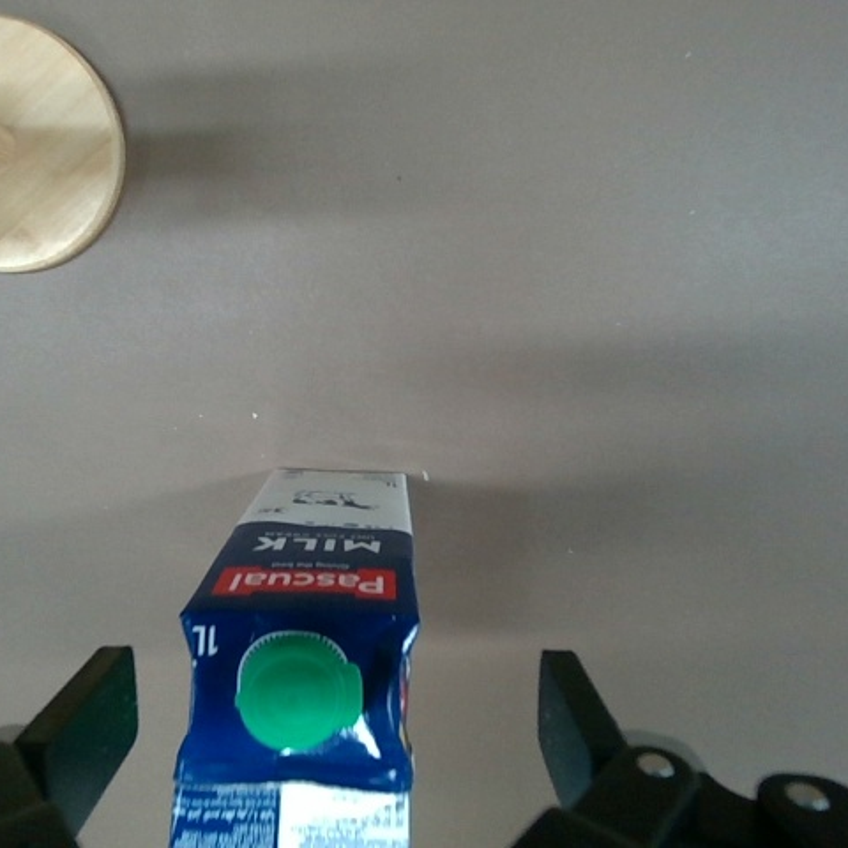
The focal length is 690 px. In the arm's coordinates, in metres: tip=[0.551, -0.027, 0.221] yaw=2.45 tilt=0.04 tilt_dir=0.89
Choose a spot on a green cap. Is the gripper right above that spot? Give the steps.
Green cap: at (297, 684)
Where the gripper would land: (345, 625)
Error right in the image ≈ -0.013 m
Error up in the image ≈ -0.012 m
Image right, in the arm's axes = (cos(yaw), sin(yaw)) = (cos(2.45), sin(2.45)) = (-0.770, 0.638)
Image up, in the arm's axes = (-sin(yaw), cos(yaw)) = (-0.638, -0.770)
Move = error right × image right + error up × image up = -0.013 × (-0.770, 0.638) + (-0.012) × (-0.638, -0.770) = (0.018, 0.001) m
New position = tip + move = (0.551, -0.027) + (0.018, 0.001) = (0.569, -0.026) m
Distance to move = √(0.018² + 0.001²) = 0.018 m
Lined up (within 0.02 m)? 0.018 < 0.02, so yes
